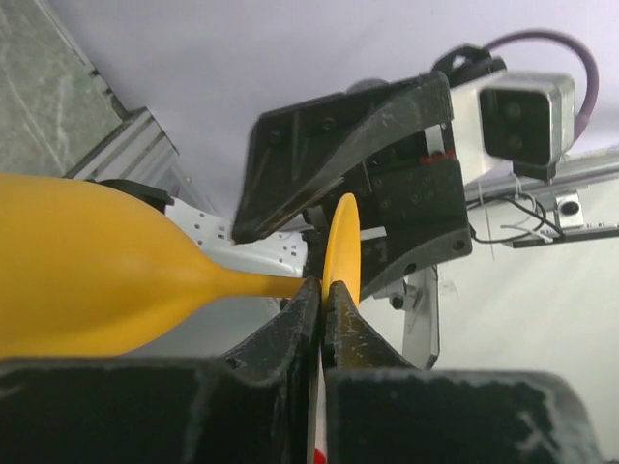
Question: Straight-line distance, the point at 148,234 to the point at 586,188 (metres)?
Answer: 0.687 m

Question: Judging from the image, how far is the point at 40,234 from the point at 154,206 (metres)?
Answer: 0.321 m

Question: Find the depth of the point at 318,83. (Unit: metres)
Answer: 0.621 m

